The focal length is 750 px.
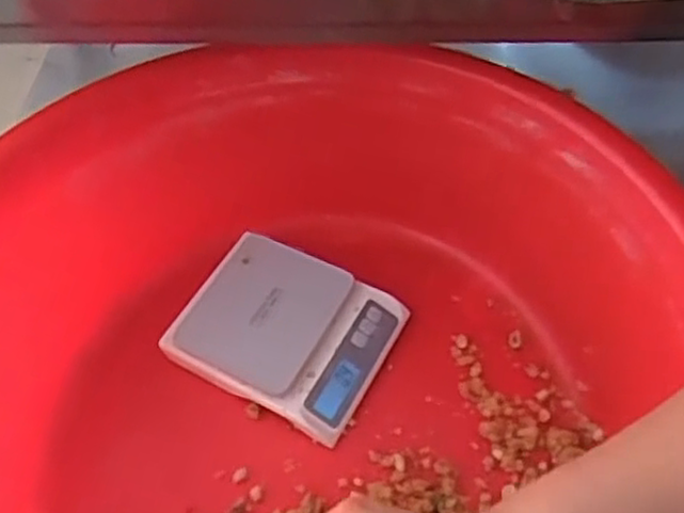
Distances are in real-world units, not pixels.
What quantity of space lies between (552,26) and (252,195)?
34.5 centimetres

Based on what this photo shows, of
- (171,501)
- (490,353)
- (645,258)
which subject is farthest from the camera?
(490,353)

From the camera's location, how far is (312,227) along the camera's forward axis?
788 mm

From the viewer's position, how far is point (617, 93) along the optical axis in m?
1.275

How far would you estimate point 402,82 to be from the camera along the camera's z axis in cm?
69.6

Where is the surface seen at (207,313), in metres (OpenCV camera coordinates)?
(-0.126, 0.052, 0.703)

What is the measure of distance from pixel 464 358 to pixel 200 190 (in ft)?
1.003

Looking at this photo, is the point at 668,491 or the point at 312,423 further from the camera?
the point at 312,423

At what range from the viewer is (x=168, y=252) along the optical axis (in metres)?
0.749

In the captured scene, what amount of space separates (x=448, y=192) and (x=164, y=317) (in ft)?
1.012

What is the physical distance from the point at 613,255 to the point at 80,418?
0.485 metres

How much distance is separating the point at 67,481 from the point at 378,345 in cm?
29.4

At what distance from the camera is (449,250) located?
0.763 meters

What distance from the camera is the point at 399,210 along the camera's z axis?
30.56 inches

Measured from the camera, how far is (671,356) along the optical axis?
1.862ft

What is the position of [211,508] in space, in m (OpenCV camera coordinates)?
(-0.108, 0.207, 0.642)

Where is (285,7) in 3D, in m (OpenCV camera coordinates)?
(-0.044, -0.192, 0.559)

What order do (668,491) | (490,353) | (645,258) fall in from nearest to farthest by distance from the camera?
1. (668,491)
2. (645,258)
3. (490,353)

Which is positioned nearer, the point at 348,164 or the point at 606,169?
the point at 606,169

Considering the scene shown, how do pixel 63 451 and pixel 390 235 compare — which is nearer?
pixel 63 451

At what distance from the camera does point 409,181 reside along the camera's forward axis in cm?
76.0

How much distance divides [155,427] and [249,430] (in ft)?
0.282

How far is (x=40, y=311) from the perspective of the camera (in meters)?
0.675
